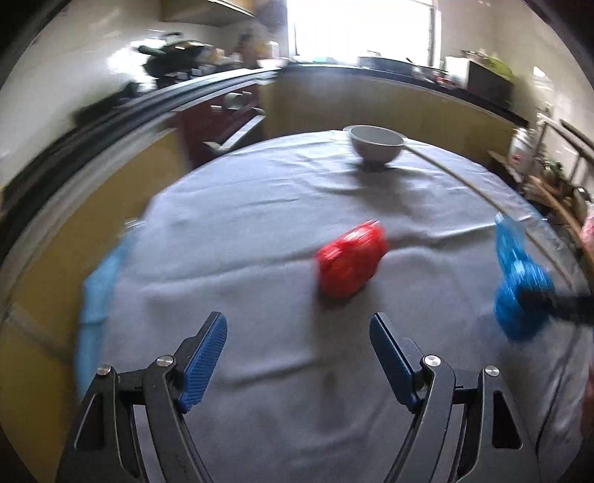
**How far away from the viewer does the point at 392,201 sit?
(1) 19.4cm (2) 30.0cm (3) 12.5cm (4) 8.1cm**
(2)

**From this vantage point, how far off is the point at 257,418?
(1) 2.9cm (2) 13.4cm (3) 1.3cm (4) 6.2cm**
(2)

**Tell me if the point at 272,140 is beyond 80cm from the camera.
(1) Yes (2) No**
(2)

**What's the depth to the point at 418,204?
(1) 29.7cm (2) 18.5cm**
(1)

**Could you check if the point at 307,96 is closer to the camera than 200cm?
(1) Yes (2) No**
(1)

